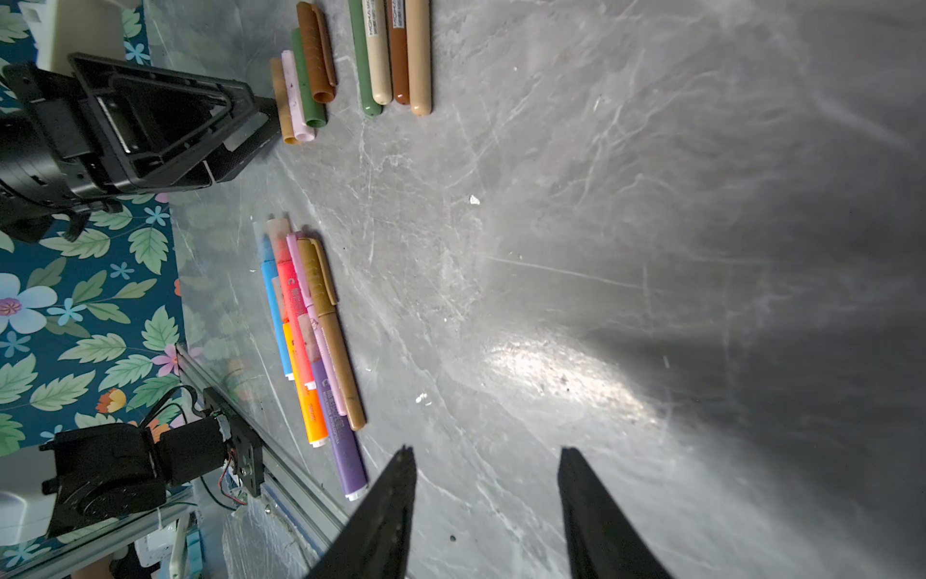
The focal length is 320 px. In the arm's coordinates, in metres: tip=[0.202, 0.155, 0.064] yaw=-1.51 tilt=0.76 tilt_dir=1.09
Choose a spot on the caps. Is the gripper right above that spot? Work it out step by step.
Caps: pixel (303, 85)
Where the gripper would land: (561, 396)
Gap right in the picture ≈ -0.177 m
Gap up in the picture ≈ 0.158 m
Picture right, in the arm's axes = (cos(yaw), sin(yaw)) = (cos(-1.51), sin(-1.51)) = (0.061, -0.998)
Picture up, in the arm's axes = (-sin(yaw), cos(yaw)) = (0.998, 0.061)
Move = gap right × picture right + gap up × picture up = -0.177 × (0.061, -0.998) + 0.158 × (0.998, 0.061) = (0.147, 0.186) m
Target = tip + move = (0.202, 0.155) + (0.147, 0.186) = (0.349, 0.341) m
Distance to move = √(0.147² + 0.186²) = 0.237 m
Lined up (within 0.02 m)? 0.237 ≥ 0.02, so no
